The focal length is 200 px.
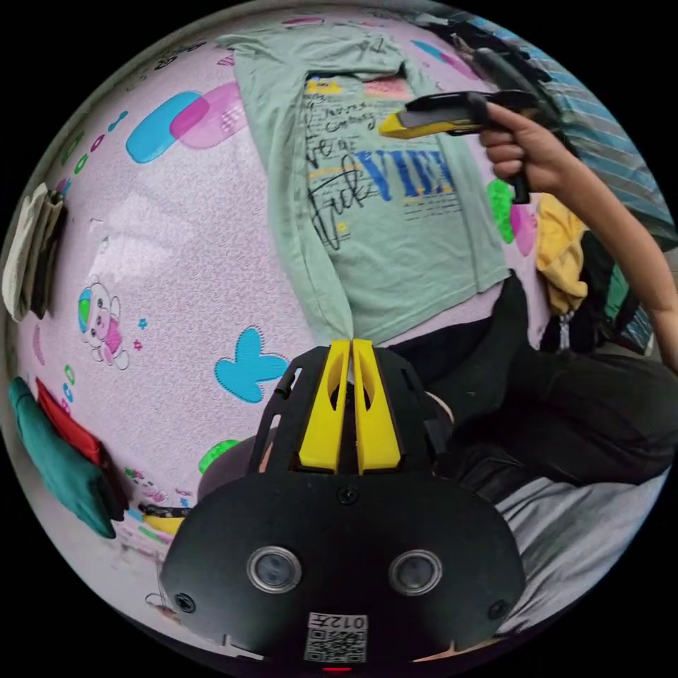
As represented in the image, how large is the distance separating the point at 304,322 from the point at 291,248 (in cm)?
9.3

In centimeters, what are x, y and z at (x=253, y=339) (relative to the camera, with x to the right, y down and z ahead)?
(-11.4, -0.6, 24.4)

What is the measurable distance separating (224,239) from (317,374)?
8.57 inches

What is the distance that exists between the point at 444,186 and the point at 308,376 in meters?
0.36

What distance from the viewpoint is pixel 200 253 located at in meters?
0.20

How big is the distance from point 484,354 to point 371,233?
281 millimetres

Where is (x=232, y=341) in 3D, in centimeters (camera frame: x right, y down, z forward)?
(-14.3, -0.3, 23.7)

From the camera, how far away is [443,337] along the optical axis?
31.6 centimetres

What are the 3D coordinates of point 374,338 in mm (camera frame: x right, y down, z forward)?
(47, -7, 285)

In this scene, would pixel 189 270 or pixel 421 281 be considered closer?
pixel 189 270

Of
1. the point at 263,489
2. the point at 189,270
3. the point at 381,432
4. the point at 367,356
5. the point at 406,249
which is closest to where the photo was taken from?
the point at 263,489

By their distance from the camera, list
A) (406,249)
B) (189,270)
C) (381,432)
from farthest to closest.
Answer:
(406,249)
(189,270)
(381,432)

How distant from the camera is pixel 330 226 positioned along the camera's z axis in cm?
22.6

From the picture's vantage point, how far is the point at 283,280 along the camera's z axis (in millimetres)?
233

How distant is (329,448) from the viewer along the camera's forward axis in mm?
66

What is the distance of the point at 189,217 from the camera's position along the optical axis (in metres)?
0.17

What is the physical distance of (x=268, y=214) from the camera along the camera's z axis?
8.01 inches

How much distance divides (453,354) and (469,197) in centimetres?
28.7

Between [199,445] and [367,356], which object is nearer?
[367,356]

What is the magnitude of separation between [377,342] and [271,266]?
178 millimetres

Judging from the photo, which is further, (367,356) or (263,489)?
(367,356)

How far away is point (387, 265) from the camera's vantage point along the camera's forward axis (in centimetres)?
25.7

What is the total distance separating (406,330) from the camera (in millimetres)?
294
